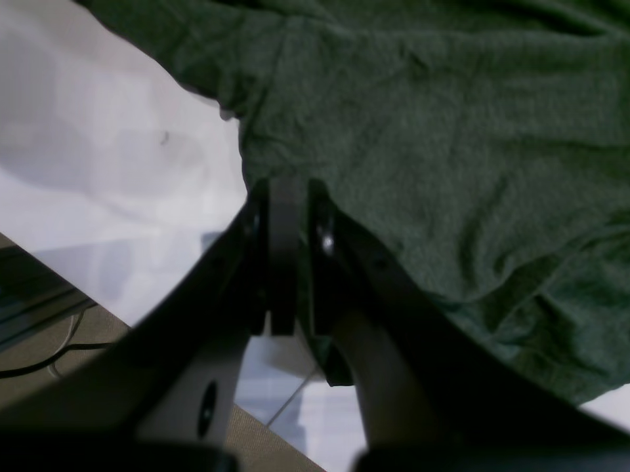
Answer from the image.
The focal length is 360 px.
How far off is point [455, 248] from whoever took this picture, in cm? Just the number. 19.5
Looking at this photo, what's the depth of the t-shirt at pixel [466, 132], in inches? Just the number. 7.4
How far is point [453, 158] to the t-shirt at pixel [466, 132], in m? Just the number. 0.014
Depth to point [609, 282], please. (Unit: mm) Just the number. 196
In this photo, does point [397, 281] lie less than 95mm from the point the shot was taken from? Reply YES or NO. YES
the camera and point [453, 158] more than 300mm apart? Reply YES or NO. NO
